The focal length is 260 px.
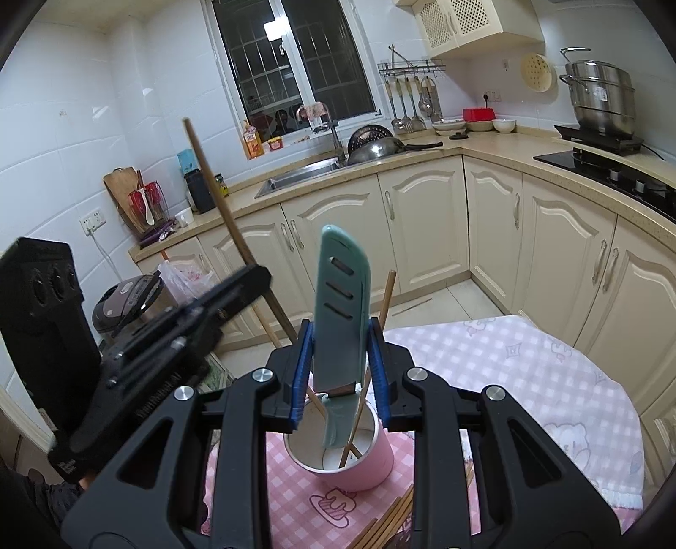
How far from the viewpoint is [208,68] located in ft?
3.720

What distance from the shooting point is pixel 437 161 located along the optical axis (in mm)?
1072

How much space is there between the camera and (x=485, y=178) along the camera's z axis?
0.952 m

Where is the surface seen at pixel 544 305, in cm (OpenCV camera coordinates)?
(78.4, 17.3, 76.4)

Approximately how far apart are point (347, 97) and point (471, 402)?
1791mm

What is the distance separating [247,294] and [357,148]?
4.178ft

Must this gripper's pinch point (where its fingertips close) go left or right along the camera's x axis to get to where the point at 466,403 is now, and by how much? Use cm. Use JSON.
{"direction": "right", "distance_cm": 3.8}

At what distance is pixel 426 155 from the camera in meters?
1.051

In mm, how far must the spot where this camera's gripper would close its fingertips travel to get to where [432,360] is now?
252

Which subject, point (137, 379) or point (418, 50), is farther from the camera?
point (418, 50)

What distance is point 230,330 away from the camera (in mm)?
1370

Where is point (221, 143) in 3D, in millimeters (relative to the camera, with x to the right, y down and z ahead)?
(-739, -726, 1390)

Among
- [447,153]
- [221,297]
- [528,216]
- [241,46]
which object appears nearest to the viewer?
[221,297]

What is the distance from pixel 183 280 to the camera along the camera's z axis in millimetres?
1047

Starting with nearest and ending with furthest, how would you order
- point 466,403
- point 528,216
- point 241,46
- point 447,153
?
1. point 466,403
2. point 528,216
3. point 447,153
4. point 241,46

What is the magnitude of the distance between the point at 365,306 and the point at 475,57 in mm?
1920

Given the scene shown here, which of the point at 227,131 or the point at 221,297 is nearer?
the point at 221,297

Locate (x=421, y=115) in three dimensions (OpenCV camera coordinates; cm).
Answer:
(52.8, -94.9, 146.9)

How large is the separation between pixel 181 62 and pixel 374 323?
6.197 ft

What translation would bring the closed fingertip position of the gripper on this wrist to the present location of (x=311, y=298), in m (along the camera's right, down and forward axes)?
(-0.152, 0.160, 1.201)

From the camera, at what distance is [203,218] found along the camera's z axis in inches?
45.26

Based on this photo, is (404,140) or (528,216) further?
(404,140)

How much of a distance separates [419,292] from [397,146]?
2.613 ft

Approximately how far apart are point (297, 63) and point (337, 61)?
10.37 inches

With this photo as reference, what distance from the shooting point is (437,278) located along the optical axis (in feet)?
4.544

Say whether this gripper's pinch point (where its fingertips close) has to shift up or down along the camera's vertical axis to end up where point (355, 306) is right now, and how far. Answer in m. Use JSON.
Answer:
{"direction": "up", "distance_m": 0.018}

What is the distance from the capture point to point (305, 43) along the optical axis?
124.4cm
